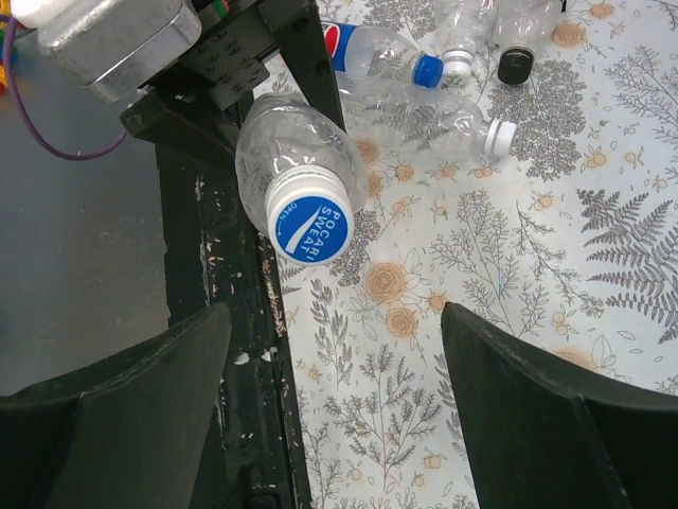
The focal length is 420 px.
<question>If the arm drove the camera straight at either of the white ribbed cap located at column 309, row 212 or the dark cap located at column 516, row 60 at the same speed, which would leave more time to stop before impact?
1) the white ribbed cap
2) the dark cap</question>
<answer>2) the dark cap</answer>
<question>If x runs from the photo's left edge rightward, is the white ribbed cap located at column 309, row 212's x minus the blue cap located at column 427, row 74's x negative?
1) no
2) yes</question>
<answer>2) yes</answer>
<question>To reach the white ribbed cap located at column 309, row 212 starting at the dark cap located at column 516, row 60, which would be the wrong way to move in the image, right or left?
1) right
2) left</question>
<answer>1) right</answer>
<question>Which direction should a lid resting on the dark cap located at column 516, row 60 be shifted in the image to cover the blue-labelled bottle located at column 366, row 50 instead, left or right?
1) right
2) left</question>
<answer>2) left</answer>
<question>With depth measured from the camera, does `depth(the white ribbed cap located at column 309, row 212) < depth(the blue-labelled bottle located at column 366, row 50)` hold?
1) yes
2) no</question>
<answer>1) yes</answer>
